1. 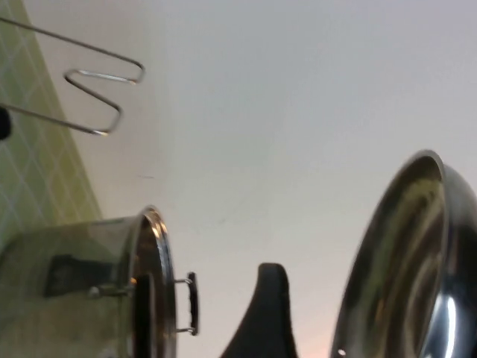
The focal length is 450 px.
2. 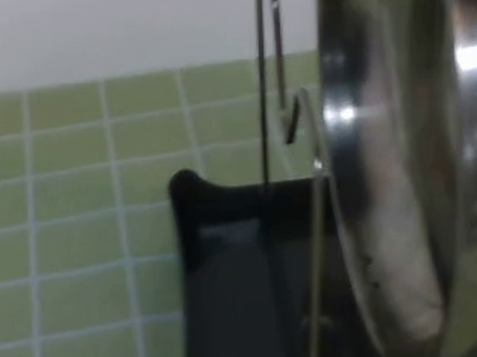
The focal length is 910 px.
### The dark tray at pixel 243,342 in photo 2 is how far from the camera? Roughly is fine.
approx. 0.45m

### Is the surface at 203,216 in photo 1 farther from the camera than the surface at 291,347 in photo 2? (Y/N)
Y

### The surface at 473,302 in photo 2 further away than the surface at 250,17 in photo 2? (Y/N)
N

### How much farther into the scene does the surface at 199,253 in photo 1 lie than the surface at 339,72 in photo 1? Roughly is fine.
approx. 0.17m

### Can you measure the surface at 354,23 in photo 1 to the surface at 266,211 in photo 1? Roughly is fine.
approx. 0.29m

